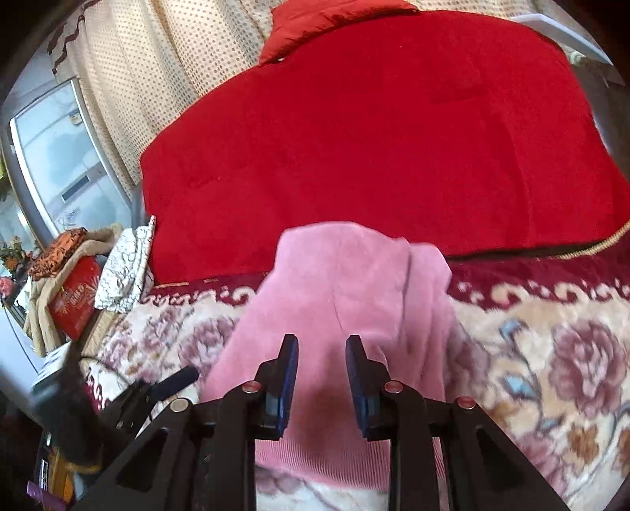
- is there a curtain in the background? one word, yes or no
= Yes
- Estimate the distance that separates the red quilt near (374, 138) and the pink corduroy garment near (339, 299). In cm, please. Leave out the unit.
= 30.2
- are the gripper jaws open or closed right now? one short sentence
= The gripper jaws are open.
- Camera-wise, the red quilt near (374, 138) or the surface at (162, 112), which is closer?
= red quilt near (374, 138)
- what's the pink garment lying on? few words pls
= the floral bedding
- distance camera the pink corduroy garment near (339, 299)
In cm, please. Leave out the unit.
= 21.8
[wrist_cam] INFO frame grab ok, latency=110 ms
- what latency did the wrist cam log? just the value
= 110 ms
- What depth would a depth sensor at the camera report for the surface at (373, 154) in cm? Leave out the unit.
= 36.6
